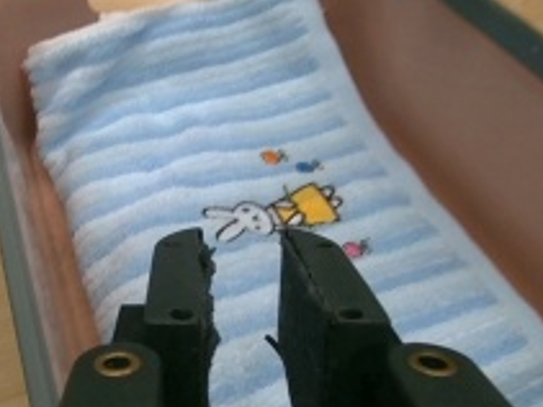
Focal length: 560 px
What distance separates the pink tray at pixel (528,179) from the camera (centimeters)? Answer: 22.9
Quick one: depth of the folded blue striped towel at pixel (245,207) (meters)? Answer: 0.235
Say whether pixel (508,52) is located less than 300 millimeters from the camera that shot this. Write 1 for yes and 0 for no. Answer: 1
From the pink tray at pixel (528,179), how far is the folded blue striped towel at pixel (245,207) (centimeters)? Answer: 10.8
